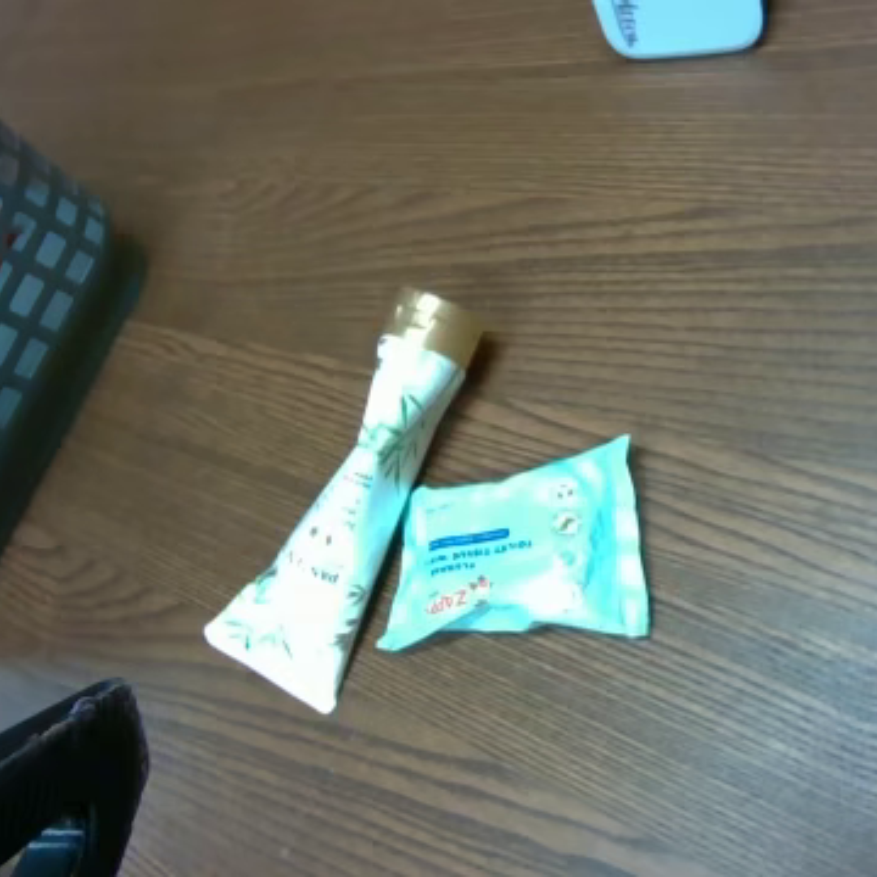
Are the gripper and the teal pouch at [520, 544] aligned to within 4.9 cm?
No.
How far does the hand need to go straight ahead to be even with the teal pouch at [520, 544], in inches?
8.9 in more.
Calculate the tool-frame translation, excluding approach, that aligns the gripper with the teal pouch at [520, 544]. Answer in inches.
You'd move 0.1 in to the left and 4.7 in down.
